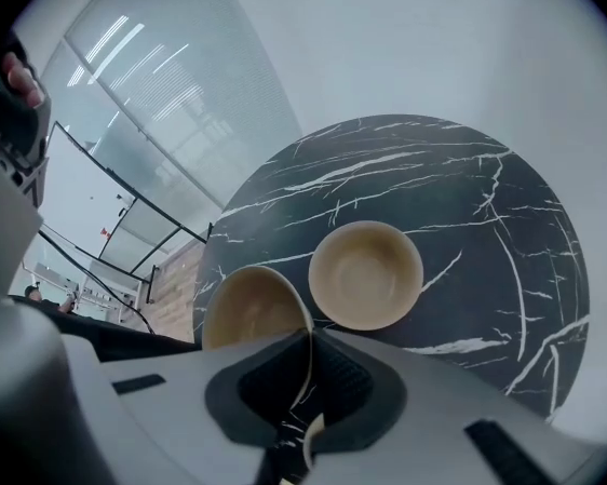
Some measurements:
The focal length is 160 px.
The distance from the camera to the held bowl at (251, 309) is 141mm.
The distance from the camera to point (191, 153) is 1155mm.
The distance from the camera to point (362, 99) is 817mm.
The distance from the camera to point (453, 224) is 177mm.
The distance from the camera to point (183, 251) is 1809mm.
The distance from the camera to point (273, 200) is 342mm.
